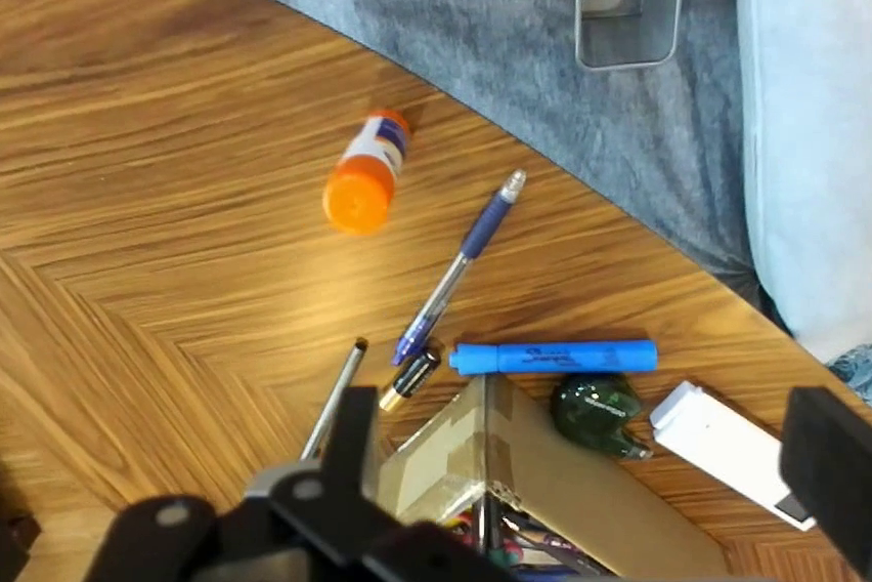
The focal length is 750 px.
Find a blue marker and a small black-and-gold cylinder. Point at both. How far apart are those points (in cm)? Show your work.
Blue marker: pixel (553, 358), depth ≈ 43.8 cm
Small black-and-gold cylinder: pixel (410, 377), depth ≈ 45.8 cm
Difference across the image ≈ 8.5 cm
Depth difference = 45.8 − 43.8 = 2.0 cm
Total distance = √(difference across the image² + depth difference²) = √(8.5² + 2.0²) = 8.7 cm
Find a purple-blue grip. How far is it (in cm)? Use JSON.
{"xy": [459, 269], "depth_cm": 42.2}
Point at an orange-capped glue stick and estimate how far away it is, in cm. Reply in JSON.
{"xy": [366, 175], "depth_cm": 30.8}
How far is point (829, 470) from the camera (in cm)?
14.1
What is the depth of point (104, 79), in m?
0.383
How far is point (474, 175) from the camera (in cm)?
39.6
